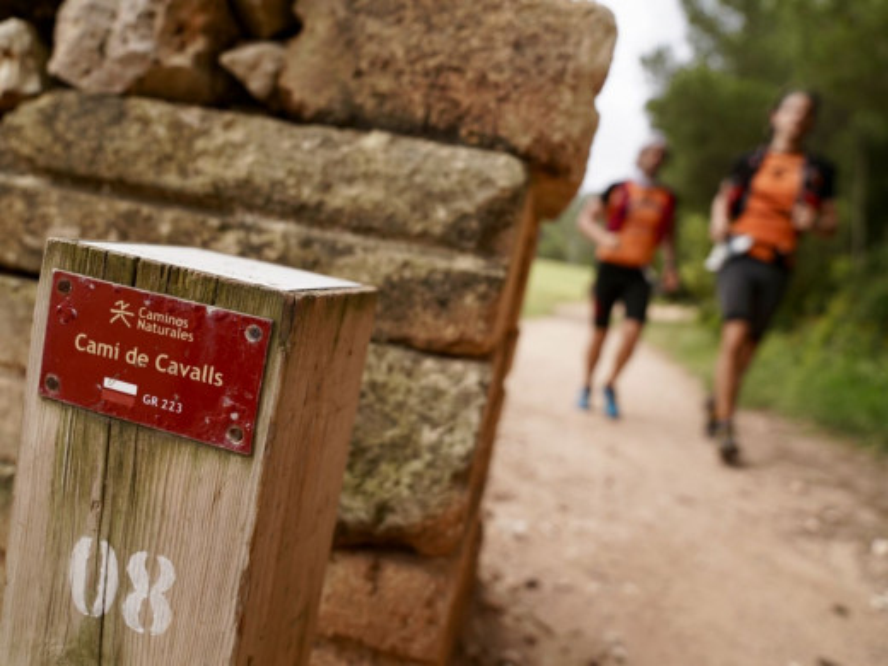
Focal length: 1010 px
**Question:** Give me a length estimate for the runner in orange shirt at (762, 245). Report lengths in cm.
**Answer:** 170.8cm

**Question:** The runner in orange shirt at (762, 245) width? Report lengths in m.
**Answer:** 0.531m

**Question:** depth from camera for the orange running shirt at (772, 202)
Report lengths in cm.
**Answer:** 456.4cm

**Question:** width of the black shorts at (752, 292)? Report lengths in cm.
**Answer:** 38.7cm

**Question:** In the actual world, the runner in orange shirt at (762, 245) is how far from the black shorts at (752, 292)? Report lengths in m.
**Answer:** 0.223m

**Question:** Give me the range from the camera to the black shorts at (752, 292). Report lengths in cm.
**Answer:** 463.3cm

